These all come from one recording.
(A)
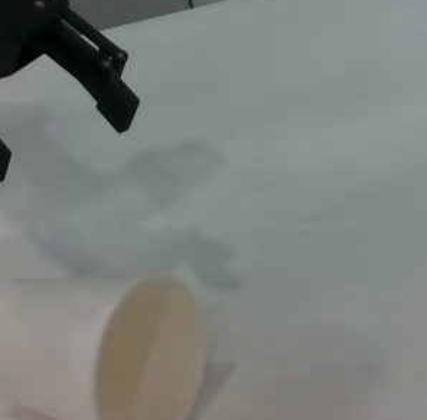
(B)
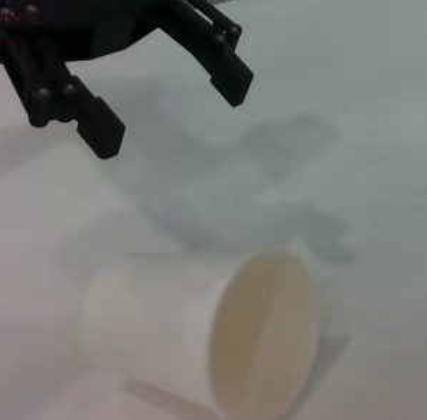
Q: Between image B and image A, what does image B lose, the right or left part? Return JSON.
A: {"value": "right"}
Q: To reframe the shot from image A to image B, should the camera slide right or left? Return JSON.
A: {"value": "left"}
